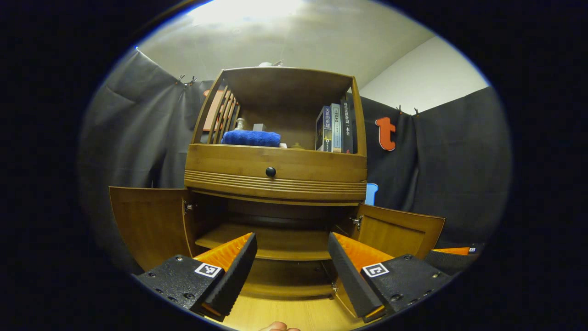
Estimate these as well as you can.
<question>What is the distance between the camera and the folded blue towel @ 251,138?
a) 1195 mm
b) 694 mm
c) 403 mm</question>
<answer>c</answer>
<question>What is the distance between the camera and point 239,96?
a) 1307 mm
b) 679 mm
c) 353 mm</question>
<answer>b</answer>
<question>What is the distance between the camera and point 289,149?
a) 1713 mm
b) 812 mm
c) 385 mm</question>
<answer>c</answer>
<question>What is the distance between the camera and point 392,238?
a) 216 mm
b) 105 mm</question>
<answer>a</answer>
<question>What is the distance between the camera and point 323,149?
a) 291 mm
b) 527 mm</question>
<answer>b</answer>
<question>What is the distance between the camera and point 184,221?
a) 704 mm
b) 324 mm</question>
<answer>b</answer>
